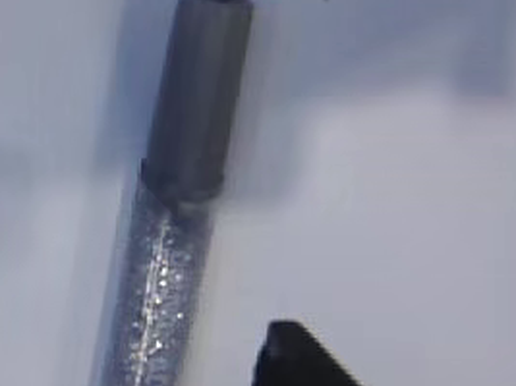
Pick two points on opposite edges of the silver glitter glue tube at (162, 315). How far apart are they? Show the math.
Real span: about 1.4 cm
Opposite edges: (112, 305), (192, 322)
Span in the image = sqrt((192 - 112)^2 + (322 - 305)^2) = 82 px
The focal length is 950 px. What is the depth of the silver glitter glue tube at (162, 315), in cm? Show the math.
Distance from the camera = focal length * real span / span in the image = 950 * 1.4 / 82 = 16.2 cm
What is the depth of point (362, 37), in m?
0.153
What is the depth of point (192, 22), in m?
0.145
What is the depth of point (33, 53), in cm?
15.9
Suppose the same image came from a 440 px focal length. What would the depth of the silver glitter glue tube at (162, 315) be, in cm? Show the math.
Distance from the camera = focal length * real span / span in the image = 440 * 1.4 / 82 = 7.5 cm
